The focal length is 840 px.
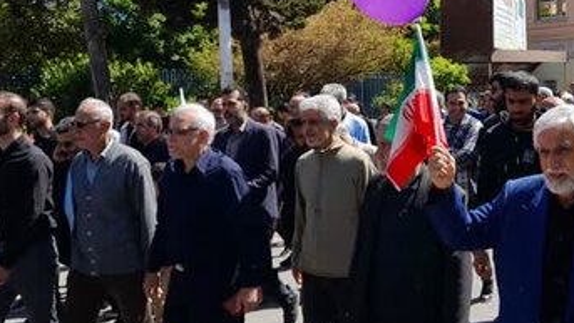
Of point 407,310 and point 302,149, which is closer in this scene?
point 407,310

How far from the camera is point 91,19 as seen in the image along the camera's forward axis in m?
16.3

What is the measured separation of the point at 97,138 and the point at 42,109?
364 centimetres

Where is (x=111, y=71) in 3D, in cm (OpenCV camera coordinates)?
(-363, -189, 1779)

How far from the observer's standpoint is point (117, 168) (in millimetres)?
5174

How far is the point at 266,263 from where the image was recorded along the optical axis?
4749 mm

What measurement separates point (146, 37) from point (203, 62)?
1.96 m

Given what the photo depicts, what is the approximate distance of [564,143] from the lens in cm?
279

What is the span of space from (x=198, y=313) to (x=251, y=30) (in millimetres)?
13357

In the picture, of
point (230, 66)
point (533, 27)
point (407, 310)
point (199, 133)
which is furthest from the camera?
point (533, 27)

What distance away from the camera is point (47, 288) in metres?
5.53

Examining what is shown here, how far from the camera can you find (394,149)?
3596mm

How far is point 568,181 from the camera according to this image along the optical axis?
2789 mm

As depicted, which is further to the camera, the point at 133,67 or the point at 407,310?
the point at 133,67

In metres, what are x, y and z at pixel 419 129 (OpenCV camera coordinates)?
(0.56, -0.13, 3.49)

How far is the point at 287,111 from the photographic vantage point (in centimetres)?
1005

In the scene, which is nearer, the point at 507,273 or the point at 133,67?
the point at 507,273

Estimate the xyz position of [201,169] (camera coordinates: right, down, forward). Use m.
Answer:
(-0.46, 0.04, 4.68)

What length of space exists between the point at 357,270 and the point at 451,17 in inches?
535

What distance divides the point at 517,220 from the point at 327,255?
2.02 meters

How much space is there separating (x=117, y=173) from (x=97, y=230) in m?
0.35

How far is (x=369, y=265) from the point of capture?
12.7ft

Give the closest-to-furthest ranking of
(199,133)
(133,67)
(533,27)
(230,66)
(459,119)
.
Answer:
(199,133) < (459,119) < (230,66) < (133,67) < (533,27)
